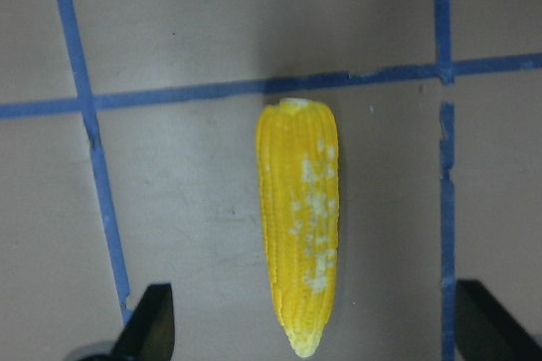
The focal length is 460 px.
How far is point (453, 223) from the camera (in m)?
0.329
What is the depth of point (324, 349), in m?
0.358
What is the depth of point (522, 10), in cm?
29.1
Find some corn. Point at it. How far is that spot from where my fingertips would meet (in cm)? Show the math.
Where the fingertips would meet: pixel (309, 292), depth ≈ 16.0 cm
Corn: pixel (296, 135), depth ≈ 26.7 cm
Forward = object depth − fingertip depth = 26.7 − 16.0 = 10.7 cm
Right of the fingertips ≈ 0.1 cm
Down from the fingertips ≈ -5.2 cm
Straight-line distance = √(forward² + right² + down²) = √(10.7² + 0.1² + (-5.2)²) = 11.9 cm
